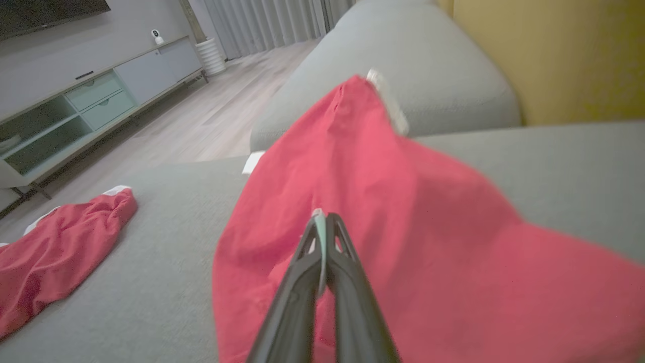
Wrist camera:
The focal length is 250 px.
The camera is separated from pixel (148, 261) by 25.3 cm.
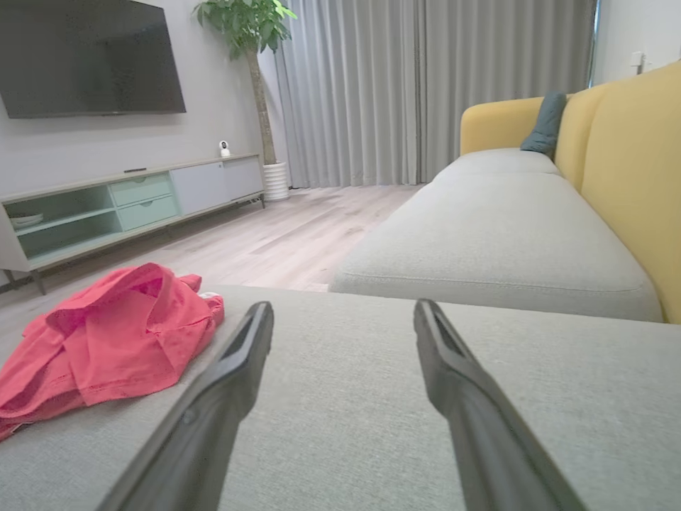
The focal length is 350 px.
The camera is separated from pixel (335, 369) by 31.9 cm.
